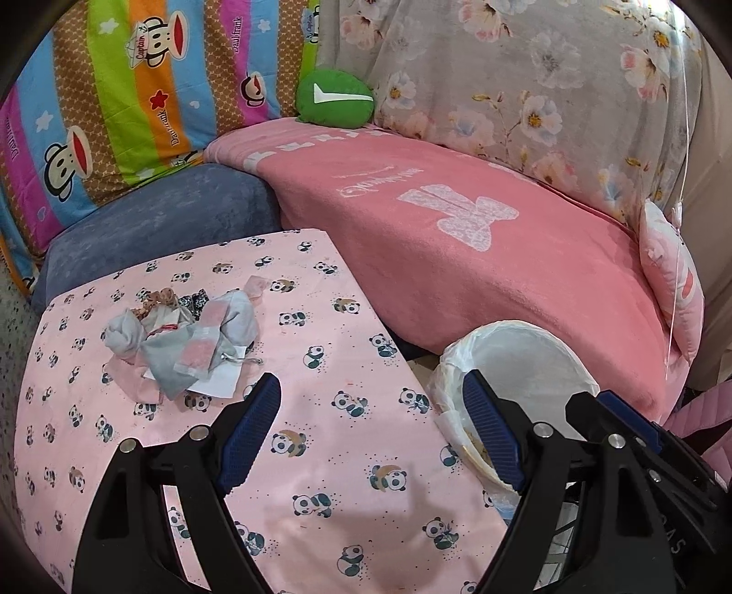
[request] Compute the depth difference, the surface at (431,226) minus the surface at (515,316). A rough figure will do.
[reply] around 6 centimeters
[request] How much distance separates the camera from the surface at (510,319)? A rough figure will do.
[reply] around 42 centimeters
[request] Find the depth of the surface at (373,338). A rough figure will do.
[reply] around 35 centimeters
